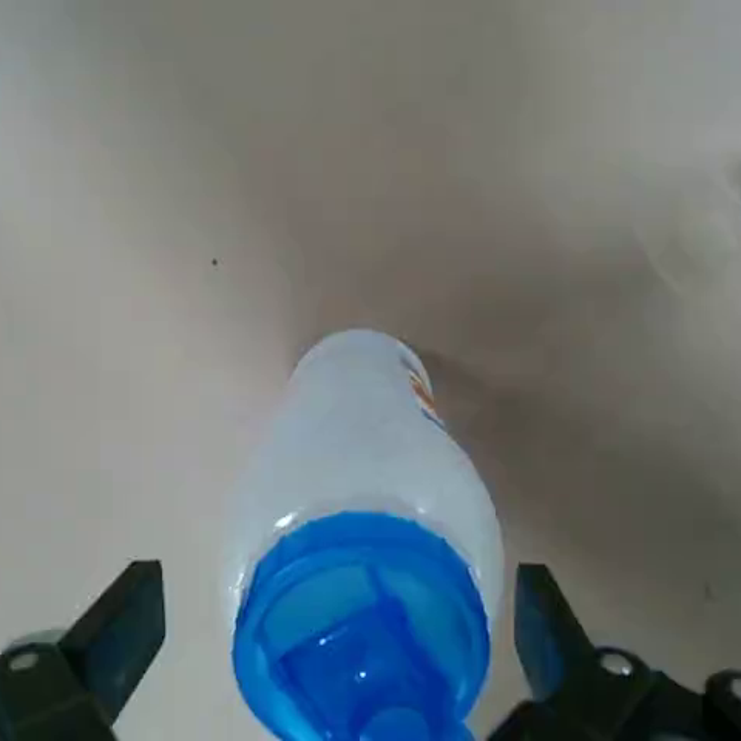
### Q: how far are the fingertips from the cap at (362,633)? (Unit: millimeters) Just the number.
43

